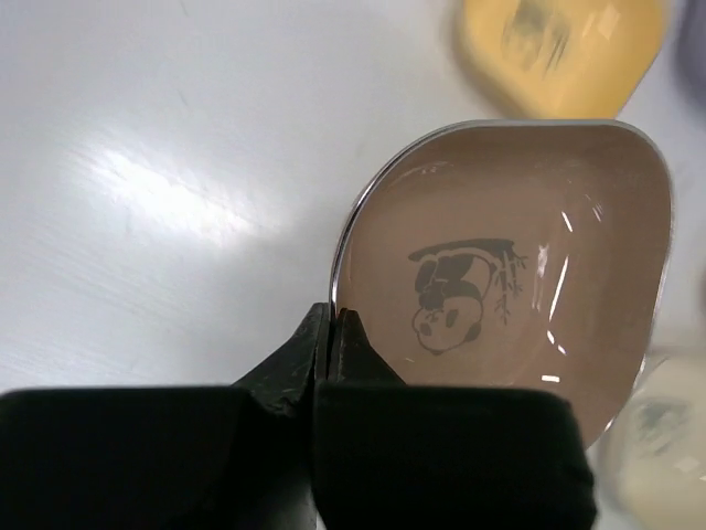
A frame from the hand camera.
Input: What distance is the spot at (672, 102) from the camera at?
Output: 37.5 cm or so.
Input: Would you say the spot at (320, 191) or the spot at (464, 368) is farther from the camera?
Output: The spot at (320, 191) is more distant.
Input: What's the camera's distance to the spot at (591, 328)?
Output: It's about 19.7 cm away.
